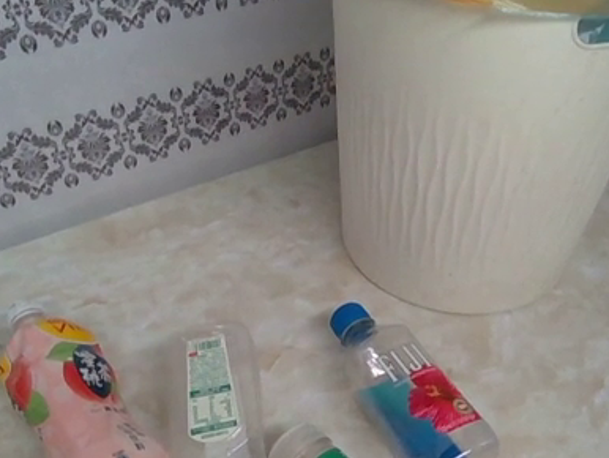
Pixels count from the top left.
What's the camera depth reading for the surface at <297, 217> (centimetres)? Round it.
64 cm
what is distance of the surface at <590, 447> to the camera
[centimetres] Round it.
42 cm
distance camera the surface at <87, 198>
[centimetres] Round it.
64 cm
distance camera the surface at <376, 267>
[centimetres] Round it.
54 cm
What is the depth value of the surface at <196, 89> (centimetres)? Round it.
64 cm
